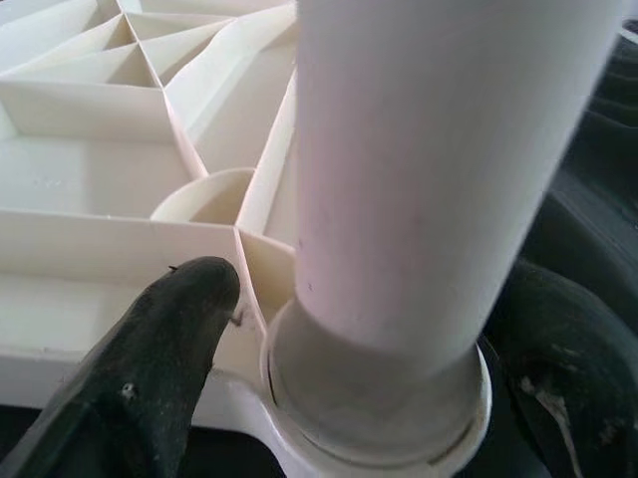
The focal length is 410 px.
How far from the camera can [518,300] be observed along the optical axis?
6.9cm

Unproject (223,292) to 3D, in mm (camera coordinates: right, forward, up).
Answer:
(-20, 87, -13)

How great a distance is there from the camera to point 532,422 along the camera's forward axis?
65 millimetres

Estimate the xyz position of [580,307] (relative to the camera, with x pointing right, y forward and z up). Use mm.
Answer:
(42, 64, -12)

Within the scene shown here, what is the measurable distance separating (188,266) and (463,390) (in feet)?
0.20

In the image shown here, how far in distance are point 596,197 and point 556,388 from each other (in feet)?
0.89

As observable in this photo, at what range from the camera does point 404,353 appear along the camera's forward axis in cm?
6.4

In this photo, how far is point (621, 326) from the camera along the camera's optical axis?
0.204 feet

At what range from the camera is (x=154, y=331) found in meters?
0.07

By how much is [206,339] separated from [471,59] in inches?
2.54

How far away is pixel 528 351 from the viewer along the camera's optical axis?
0.06 m

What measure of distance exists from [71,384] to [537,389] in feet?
0.23

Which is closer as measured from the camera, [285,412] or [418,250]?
[418,250]

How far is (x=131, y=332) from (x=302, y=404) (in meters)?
0.03

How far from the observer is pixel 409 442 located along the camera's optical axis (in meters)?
0.07

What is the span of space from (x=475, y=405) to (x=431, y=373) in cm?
1.6

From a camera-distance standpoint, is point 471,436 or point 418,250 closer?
point 418,250

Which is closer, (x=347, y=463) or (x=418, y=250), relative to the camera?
(x=418, y=250)

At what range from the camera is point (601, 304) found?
6.7 centimetres

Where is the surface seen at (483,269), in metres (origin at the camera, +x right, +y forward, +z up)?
(0.023, 0.055, -0.005)

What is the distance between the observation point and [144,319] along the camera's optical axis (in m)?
0.07
